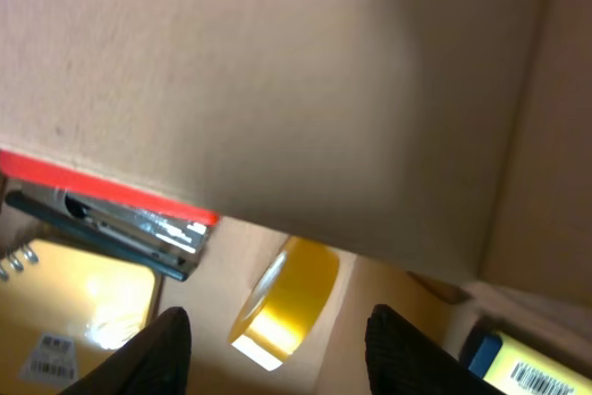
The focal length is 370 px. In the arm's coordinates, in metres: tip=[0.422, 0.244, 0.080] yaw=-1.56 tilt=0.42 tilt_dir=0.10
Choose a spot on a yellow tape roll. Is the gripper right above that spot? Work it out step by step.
Yellow tape roll: at (292, 292)
Spot straight below the gripper: (278, 294)
Gap right in the image ≈ 0.005 m
Gap up in the image ≈ 0.001 m
Image right, in the arm's axes = (cos(yaw), sin(yaw)) = (cos(-1.56), sin(-1.56)) = (0.011, -1.000)
Image up, in the arm's axes = (-sin(yaw), cos(yaw)) = (1.000, 0.011)
Move = gap right × image right + gap up × image up = 0.005 × (0.011, -1.000) + 0.001 × (1.000, 0.011) = (0.001, -0.005) m
Goal = tip + move = (0.422, 0.244) + (0.001, -0.005) = (0.423, 0.239) m
Distance to move = √(0.001² + (-0.005)²) = 0.005 m
Lined up (within 0.02 m)? 0.005 < 0.02, so yes
